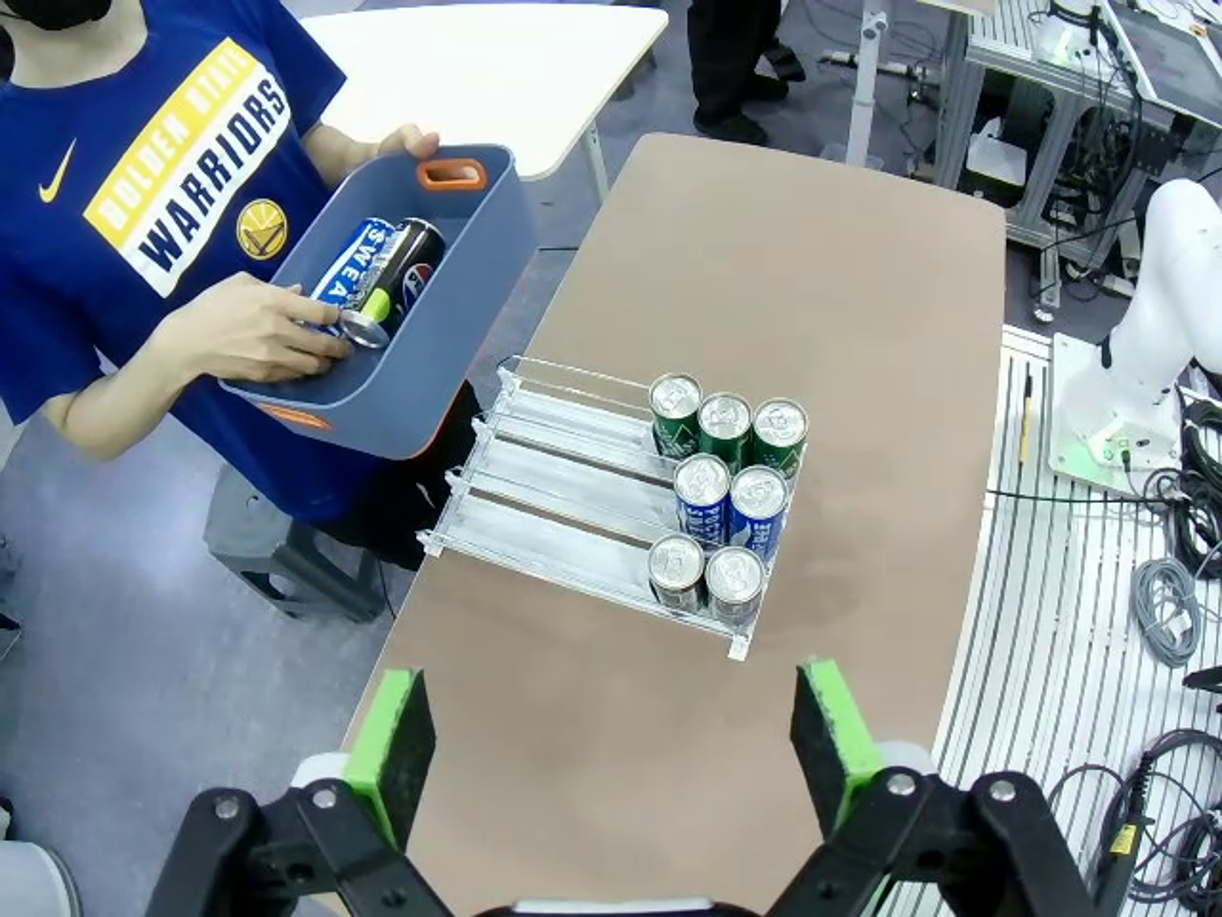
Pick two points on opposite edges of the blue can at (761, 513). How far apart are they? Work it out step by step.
Actual span: about 4.6 cm
Endpoints: (731, 508), (782, 517)
Apparent span = sqrt((782 - 731)^2 + (517 - 508)^2) = 52 px
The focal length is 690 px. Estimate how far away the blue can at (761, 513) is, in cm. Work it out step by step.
Distance from the camera = focal length * actual span / apparent span = 690 * 4.6 / 52 = 61.0 cm
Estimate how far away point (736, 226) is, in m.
0.93
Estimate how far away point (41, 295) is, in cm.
45.5
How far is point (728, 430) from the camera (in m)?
0.63
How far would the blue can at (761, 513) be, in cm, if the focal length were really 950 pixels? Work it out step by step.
Distance from the camera = focal length * actual span / apparent span = 950 * 4.6 / 52 = 84.0 cm
